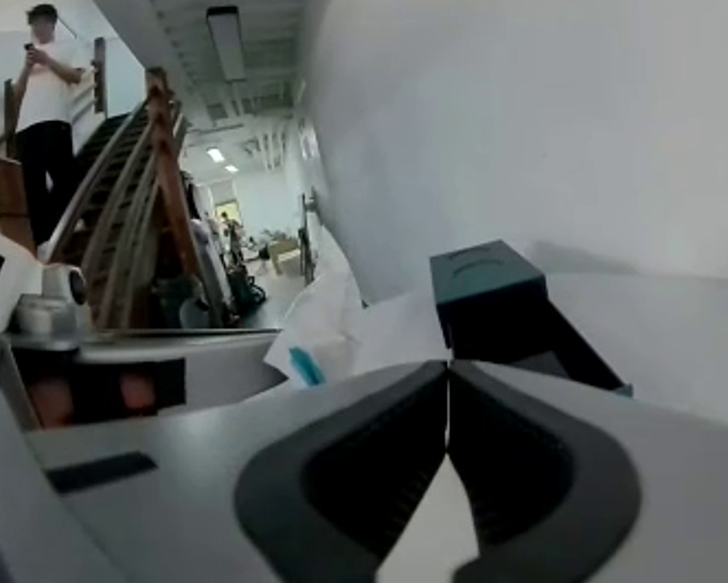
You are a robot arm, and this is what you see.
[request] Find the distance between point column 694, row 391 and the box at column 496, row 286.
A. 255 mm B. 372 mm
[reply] A
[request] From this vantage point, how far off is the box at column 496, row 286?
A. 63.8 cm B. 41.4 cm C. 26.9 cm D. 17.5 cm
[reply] B
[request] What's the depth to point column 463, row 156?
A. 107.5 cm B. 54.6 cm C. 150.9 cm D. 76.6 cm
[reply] D
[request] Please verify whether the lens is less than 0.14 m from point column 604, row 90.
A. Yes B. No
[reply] B
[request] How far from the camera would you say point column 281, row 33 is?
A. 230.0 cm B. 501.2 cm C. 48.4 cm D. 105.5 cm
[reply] A
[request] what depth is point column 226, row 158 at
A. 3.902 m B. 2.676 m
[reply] A
